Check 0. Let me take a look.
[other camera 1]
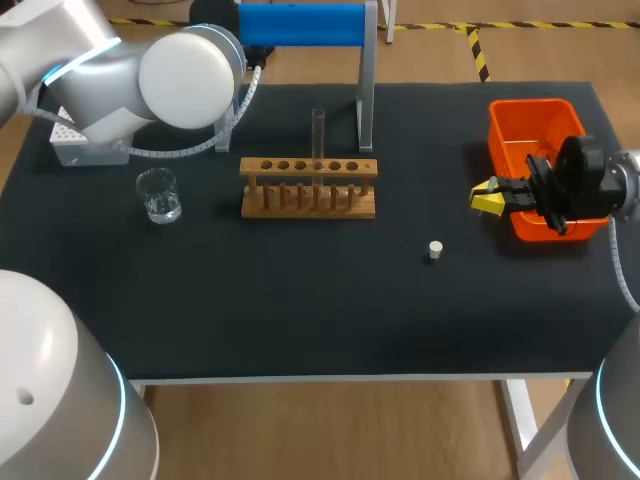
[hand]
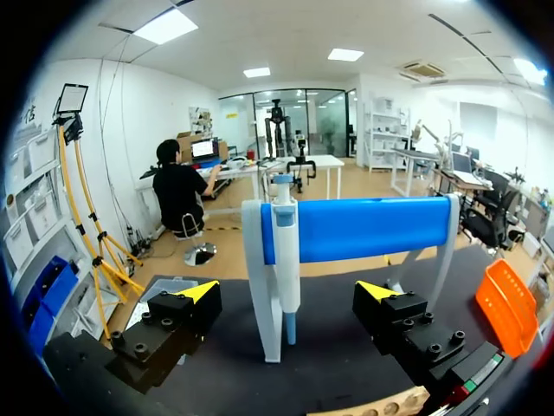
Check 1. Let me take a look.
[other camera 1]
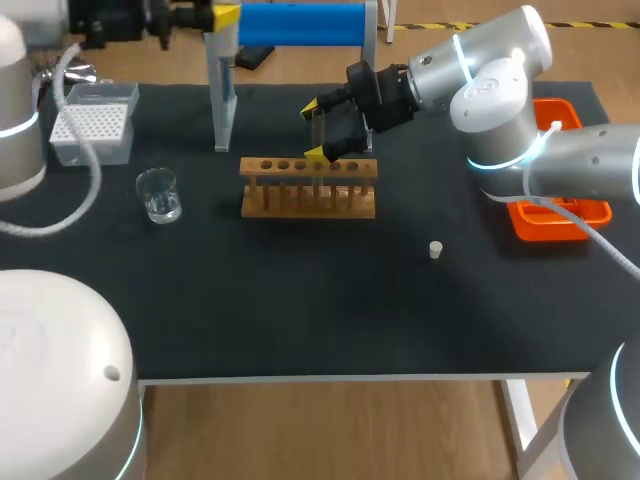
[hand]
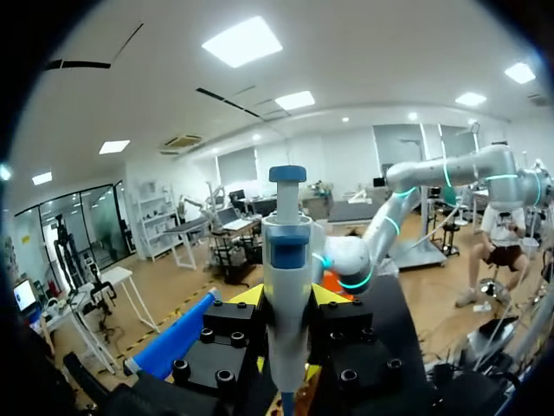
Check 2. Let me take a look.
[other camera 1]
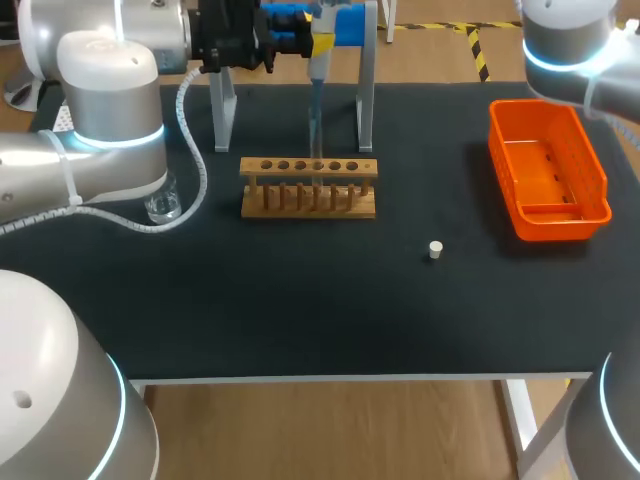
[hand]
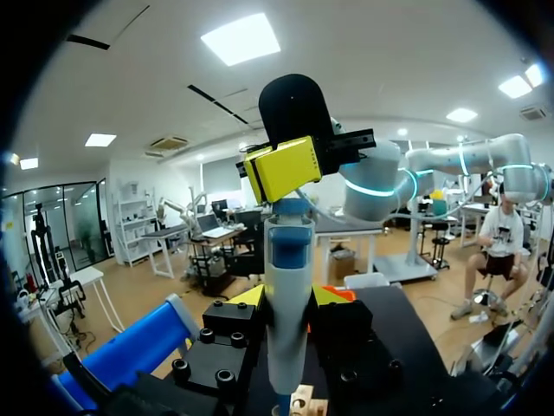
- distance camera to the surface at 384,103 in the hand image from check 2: 2413 mm.
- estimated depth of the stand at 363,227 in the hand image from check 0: 195 mm.
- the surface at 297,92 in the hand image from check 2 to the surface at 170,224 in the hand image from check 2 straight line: 5538 mm.
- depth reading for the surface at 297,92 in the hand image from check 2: 151 mm.
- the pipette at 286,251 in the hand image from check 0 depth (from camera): 170 mm.
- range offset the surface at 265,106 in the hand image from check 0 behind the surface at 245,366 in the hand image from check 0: 4573 mm.
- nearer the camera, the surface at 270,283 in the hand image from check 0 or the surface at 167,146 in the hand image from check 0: The surface at 270,283 in the hand image from check 0.
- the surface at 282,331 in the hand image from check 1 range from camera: 86 mm.
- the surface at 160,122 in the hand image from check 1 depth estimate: 2202 mm.
